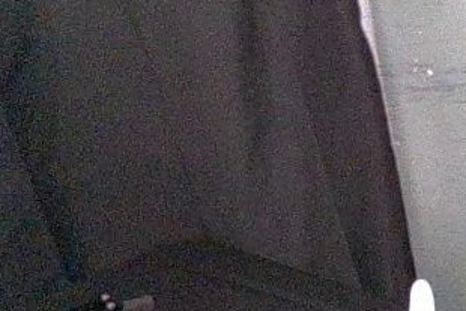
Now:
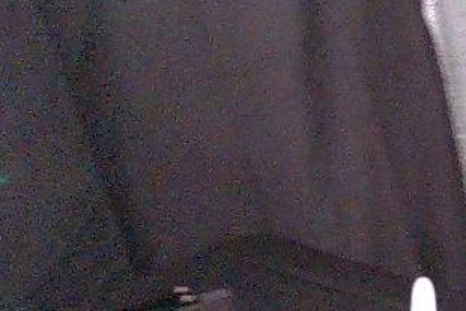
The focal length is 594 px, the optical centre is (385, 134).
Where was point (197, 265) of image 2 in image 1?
[128, 271]
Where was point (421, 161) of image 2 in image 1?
[357, 168]
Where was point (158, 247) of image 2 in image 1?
[91, 253]
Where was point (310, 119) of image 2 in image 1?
[247, 126]
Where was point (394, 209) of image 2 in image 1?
[331, 215]
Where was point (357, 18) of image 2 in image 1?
[294, 28]
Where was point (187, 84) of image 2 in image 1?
[121, 91]
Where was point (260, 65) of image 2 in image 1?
[197, 72]
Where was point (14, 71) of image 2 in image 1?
out of view
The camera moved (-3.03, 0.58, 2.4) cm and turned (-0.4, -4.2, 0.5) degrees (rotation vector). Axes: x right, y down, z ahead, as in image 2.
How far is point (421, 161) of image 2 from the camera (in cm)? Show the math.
In image 1: (357, 168)
Lens distortion: small
With the camera's turn undone = (357, 168) rotated by (0.4, 4.2, -0.5) degrees = (401, 164)
Shift in x = 401 - 421 = -20 px
Pixels from centre = 401 - 385 = 16 px
Depth = (focal length * move right - pixels from centre * move ahead) / shift = (594 * (-3.03) - 16 * 2.4) / (-20) = (-1799.82 - 38.4) / (-20) = -1838.22 / (-20) = 91.9 cm
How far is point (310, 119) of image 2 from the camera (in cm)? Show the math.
In image 1: (247, 126)
Lens distortion: small
With the camera's turn undone = (247, 126) rotated by (0.4, 4.2, -0.5) degrees = (292, 123)
Shift in x = 292 - 310 = -18 px
Pixels from centre = 292 - 385 = -93 px
Depth = (focal length * move right - pixels from centre * move ahead) / shift = (594 * (-3.03) - (-93) * 2.4) / (-18) = (-1799.82 - (-223.2)) / (-18) = -1576.62 / (-18) = 87.6 cm
